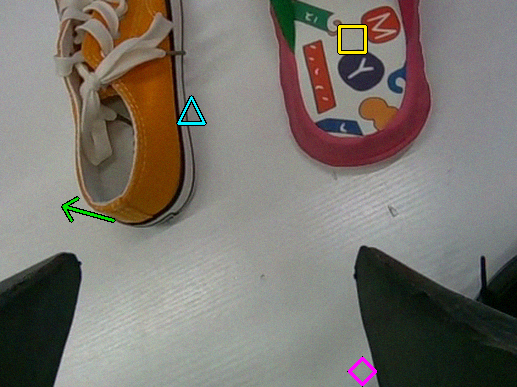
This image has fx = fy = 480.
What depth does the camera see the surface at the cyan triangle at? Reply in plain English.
About 337 mm from the camera.
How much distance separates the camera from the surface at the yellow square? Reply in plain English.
Close to 285 mm.
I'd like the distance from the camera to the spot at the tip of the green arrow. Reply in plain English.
Around 343 mm.
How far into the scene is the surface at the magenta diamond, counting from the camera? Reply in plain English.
I'd say 290 mm.
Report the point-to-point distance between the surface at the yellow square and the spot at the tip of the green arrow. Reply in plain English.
Best guess: 227 mm.
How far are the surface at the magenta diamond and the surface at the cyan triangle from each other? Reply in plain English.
Estimated: 204 mm.
